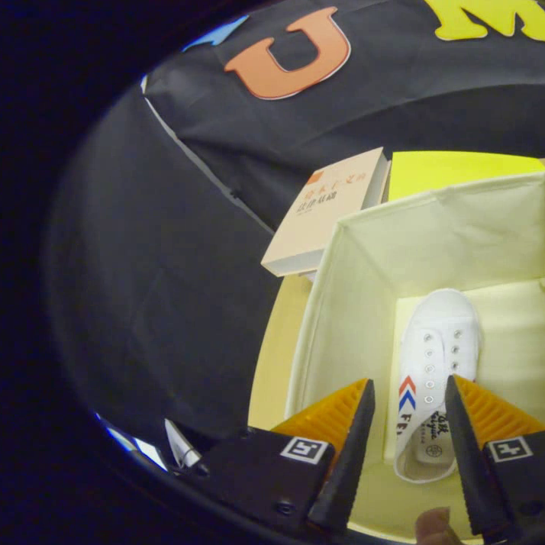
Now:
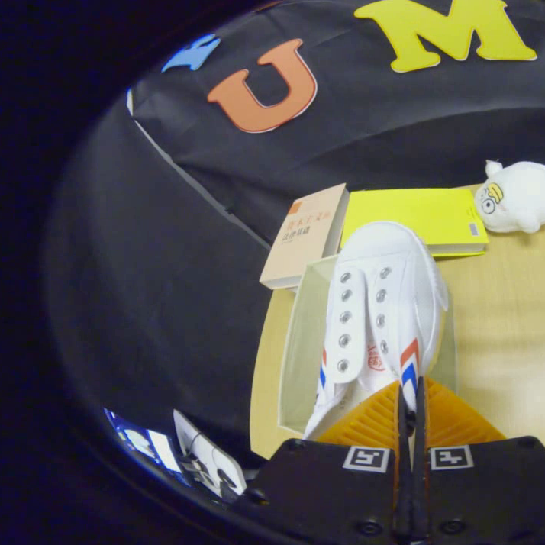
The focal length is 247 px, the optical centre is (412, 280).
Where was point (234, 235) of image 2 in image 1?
[237, 219]
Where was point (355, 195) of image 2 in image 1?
[398, 156]
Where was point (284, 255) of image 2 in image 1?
[299, 227]
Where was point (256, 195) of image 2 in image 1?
[265, 172]
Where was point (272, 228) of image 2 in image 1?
[284, 215]
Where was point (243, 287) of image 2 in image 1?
[247, 283]
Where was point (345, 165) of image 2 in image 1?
[378, 134]
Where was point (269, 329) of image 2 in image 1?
[273, 334]
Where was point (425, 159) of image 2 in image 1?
[473, 130]
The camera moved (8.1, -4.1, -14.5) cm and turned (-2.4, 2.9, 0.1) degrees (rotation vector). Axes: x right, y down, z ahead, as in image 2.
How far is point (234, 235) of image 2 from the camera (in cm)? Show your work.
Match in image 1: (237, 219)
Lens distortion: too large to triangulate
Estimated depth ~ 69.8 cm
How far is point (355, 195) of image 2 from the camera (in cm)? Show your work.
Match in image 1: (398, 156)
Lens distortion: too large to triangulate
Estimated depth ~ 48.5 cm
